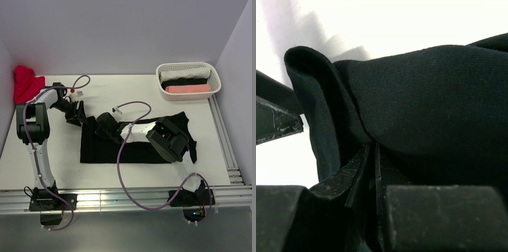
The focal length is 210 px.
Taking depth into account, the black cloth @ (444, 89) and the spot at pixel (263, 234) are 79 millimeters apart.
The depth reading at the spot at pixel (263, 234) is 31 millimeters.
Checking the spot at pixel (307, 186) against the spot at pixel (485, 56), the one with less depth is the spot at pixel (485, 56).
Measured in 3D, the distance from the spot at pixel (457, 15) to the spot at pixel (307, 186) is 253 millimeters.
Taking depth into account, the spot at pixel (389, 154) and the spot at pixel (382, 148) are 7 millimeters apart.
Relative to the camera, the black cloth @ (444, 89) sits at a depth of 88 millimeters.
